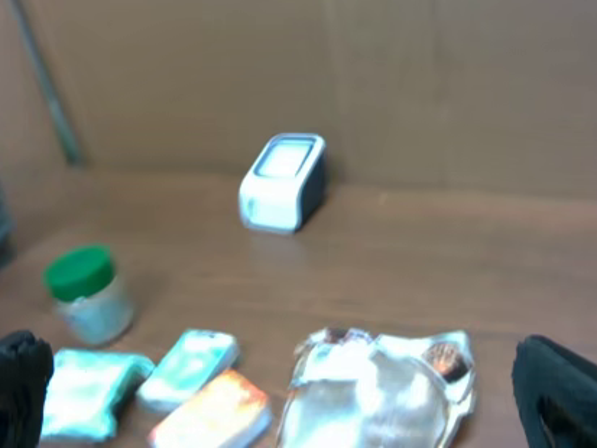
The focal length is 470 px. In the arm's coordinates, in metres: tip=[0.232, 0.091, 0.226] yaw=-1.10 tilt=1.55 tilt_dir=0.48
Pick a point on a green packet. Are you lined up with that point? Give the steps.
Green packet: at (97, 377)
Spot straight below the gripper: below the picture
Error right in the picture ≈ -0.202 m
Error up in the picture ≈ 0.210 m
Picture right, in the arm's axes = (cos(yaw), sin(yaw)) = (cos(-1.10), sin(-1.10)) = (0.454, -0.891)
Picture up, in the arm's axes = (-sin(yaw), cos(yaw)) = (0.891, 0.454)
Move = error right × picture right + error up × picture up = -0.202 × (0.454, -0.891) + 0.210 × (0.891, 0.454) = (0.095, 0.275) m
New position = tip + move = (0.232, 0.091) + (0.095, 0.275) = (0.327, 0.366) m
Distance to move = √(0.095² + 0.275²) = 0.291 m
Lined up (within 0.02 m)? 0.291 ≥ 0.02, so no
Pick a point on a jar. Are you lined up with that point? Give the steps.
Jar: at (84, 286)
Spot straight below the gripper: below the picture
Error right in the picture ≈ -0.230 m
Error up in the picture ≈ 0.287 m
Picture right, in the arm's axes = (cos(yaw), sin(yaw)) = (cos(-1.10), sin(-1.10)) = (0.454, -0.891)
Picture up, in the arm's axes = (-sin(yaw), cos(yaw)) = (0.891, 0.454)
Move = error right × picture right + error up × picture up = -0.230 × (0.454, -0.891) + 0.287 × (0.891, 0.454) = (0.151, 0.335) m
New position = tip + move = (0.232, 0.091) + (0.151, 0.335) = (0.383, 0.426) m
Distance to move = √(0.151² + 0.335²) = 0.367 m
Lined up (within 0.02 m)? 0.367 ≥ 0.02, so no
